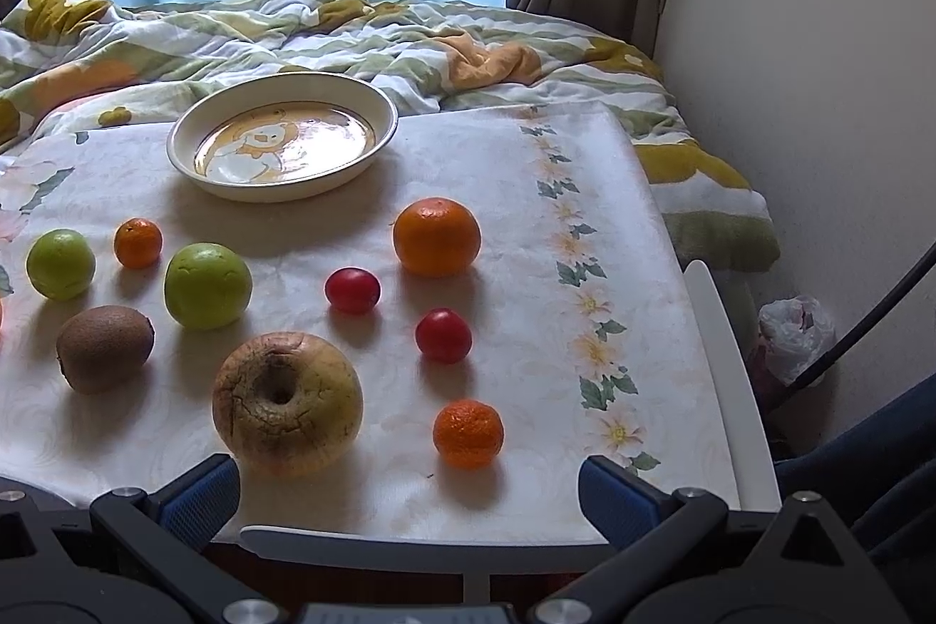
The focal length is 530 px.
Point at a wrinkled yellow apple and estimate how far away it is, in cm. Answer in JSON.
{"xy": [284, 395], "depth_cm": 23.6}
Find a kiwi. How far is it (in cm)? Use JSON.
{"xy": [103, 344], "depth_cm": 26.9}
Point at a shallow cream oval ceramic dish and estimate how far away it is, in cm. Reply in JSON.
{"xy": [289, 135], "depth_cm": 44.8}
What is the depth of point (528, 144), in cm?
45.8
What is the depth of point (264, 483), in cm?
25.8
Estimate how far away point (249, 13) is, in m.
1.055
